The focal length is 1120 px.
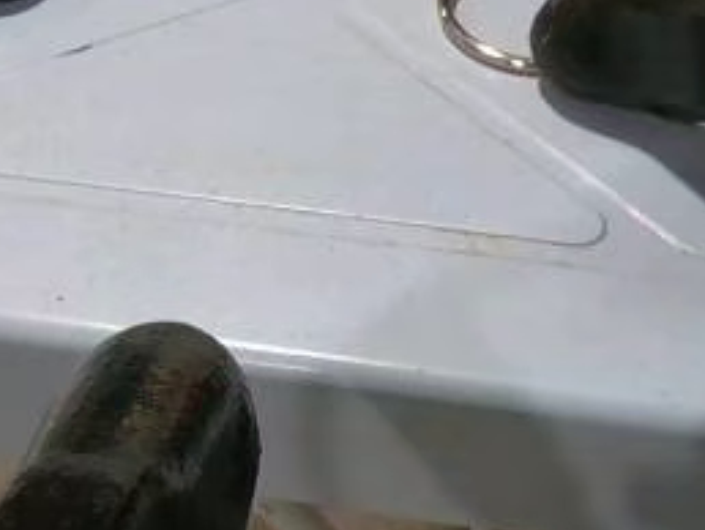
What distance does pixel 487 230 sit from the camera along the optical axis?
0.615 ft

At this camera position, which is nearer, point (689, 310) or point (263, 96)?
point (689, 310)

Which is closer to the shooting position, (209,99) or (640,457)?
(640,457)

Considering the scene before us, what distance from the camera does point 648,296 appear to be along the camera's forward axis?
175 millimetres

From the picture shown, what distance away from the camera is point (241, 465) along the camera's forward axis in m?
0.100

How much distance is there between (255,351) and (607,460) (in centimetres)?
5.6

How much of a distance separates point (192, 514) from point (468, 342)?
0.308ft

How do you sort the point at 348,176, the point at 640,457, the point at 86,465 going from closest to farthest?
the point at 86,465 < the point at 640,457 < the point at 348,176

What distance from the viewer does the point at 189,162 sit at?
8.04 inches

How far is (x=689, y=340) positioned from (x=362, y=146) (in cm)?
6.9

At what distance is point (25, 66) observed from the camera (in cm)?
22.5

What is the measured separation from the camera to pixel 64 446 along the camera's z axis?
7.9 centimetres

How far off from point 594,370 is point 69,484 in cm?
10.8

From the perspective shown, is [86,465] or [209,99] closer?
[86,465]

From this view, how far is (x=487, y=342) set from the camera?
0.171 metres

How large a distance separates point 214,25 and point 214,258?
6.3 centimetres

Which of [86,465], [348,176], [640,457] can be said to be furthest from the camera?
[348,176]

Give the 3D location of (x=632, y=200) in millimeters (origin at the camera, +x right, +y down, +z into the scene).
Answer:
(48, -11, 190)

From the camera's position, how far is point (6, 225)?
0.196m

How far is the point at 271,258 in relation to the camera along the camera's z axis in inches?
7.36

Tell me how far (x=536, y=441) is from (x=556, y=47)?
7.6cm

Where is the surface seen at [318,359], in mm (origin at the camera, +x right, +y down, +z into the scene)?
(-5, 15, 172)

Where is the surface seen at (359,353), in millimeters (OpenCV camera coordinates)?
(1, 14, 172)
